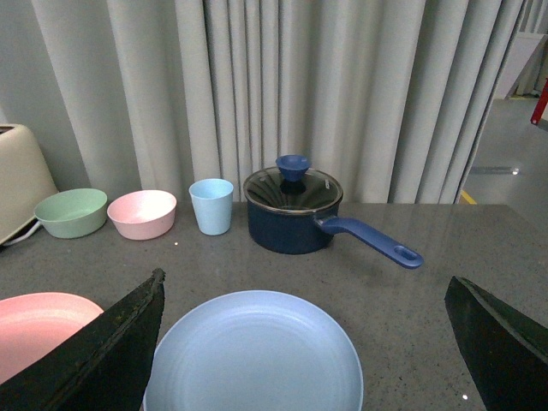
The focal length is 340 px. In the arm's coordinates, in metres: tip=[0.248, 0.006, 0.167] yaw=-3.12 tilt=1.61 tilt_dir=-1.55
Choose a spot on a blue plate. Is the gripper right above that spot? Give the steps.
Blue plate: pixel (257, 351)
Where the gripper would land: below the picture
Error right in the picture ≈ -0.035 m
Error up in the picture ≈ 0.199 m
Picture right, in the arm's axes = (cos(yaw), sin(yaw)) = (cos(-3.12), sin(-3.12)) = (-1.000, -0.022)
Picture up, in the arm's axes = (-sin(yaw), cos(yaw)) = (0.022, -1.000)
Move = error right × picture right + error up × picture up = -0.035 × (-1.000, -0.022) + 0.199 × (0.022, -1.000) = (0.039, -0.198) m
Target = tip + move = (0.248, 0.006) + (0.039, -0.198) = (0.287, -0.192) m
Distance to move = √(0.039² + (-0.198)²) = 0.202 m
Lined up (within 0.02 m)? 0.202 ≥ 0.02, so no
